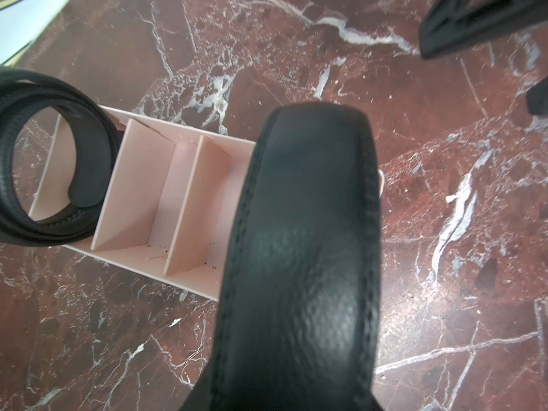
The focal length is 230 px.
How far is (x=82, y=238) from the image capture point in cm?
21.2

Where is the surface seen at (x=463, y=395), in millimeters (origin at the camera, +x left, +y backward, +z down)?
(-165, -195, 155)

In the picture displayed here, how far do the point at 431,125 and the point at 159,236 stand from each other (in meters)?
0.30

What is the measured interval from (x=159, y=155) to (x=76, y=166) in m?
0.08

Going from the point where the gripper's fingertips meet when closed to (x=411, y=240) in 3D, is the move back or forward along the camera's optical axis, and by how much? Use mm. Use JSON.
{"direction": "forward", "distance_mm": 119}

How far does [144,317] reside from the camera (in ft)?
0.85

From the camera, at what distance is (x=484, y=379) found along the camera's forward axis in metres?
0.19

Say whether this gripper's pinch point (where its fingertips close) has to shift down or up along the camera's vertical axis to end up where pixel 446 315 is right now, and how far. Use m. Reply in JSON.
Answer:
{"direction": "down", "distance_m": 0.042}

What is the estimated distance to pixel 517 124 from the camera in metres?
0.21

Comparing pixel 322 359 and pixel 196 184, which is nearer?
pixel 322 359

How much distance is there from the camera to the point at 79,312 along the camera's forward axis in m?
0.28

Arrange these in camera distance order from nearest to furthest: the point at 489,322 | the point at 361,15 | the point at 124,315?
the point at 489,322 < the point at 361,15 < the point at 124,315

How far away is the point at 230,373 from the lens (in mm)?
49

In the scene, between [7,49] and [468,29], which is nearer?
[468,29]

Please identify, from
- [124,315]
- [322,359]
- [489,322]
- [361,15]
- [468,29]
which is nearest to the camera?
[322,359]

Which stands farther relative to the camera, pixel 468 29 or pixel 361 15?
pixel 361 15

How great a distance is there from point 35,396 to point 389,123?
1.611ft

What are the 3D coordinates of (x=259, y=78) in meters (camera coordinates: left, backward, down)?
(0.016, -0.259, -0.133)

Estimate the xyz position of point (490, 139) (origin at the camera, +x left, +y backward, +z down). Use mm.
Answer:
(-203, -209, -58)

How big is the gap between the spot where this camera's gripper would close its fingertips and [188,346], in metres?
0.20

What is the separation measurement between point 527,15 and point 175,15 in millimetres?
343

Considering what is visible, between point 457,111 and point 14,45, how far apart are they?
0.59 meters

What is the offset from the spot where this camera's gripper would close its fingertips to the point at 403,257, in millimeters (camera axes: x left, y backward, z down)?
(-120, -119, -5)

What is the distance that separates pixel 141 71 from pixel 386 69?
0.29 m

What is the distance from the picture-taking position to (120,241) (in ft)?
0.75

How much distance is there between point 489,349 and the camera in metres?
0.20

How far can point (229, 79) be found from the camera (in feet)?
0.87
